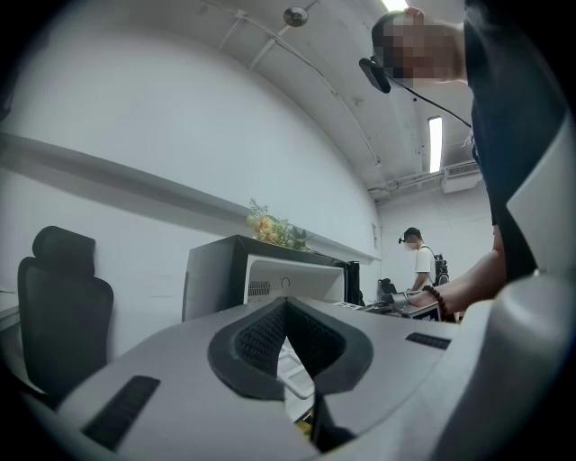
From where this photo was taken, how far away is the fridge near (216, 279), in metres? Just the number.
0.19

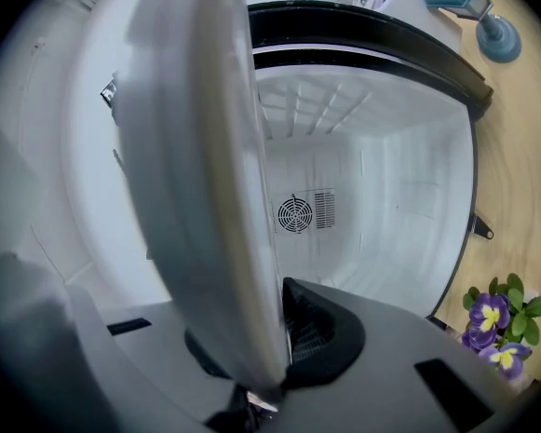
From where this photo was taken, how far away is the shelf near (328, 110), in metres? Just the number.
0.16

